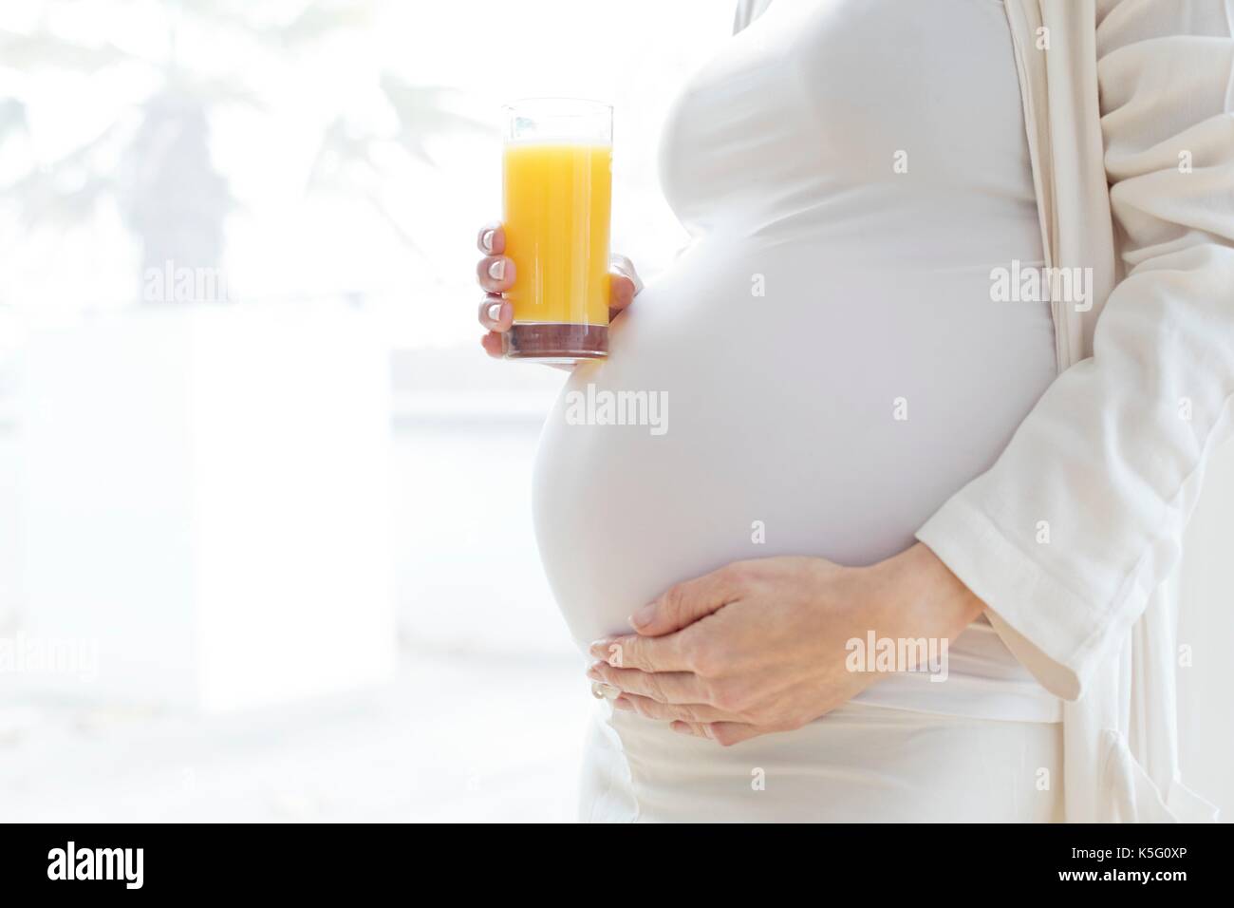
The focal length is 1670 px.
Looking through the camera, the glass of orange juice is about 0.910 meters away.
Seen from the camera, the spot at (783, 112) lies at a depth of 0.912 meters.
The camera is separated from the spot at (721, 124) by 0.960 meters.
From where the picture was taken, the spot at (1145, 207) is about 0.849 meters away.
